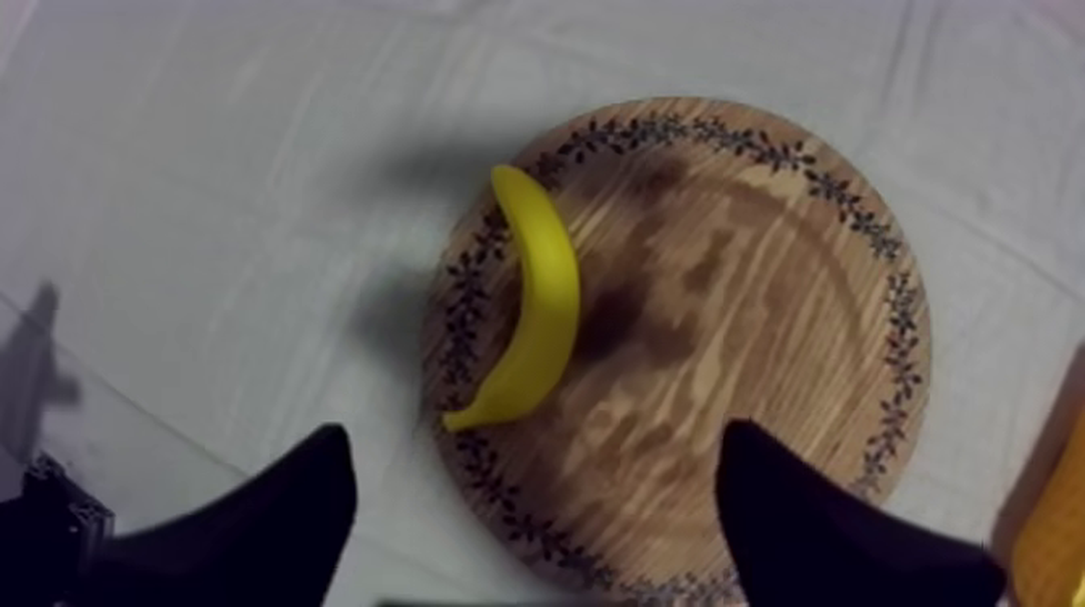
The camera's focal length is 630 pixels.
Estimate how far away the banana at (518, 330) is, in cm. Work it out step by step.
True span ~ 12.9 cm
Edge pixels: (500, 421), (546, 192)
Span in the image = sqrt((546 - 500)**2 + (421 - 192)**2) = 234 px
Depth = focal length * true span / span in the image = 630 * 12.9 / 234 = 34.7 cm
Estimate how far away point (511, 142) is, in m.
0.37
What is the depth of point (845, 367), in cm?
35.1
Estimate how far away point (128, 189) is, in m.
0.39
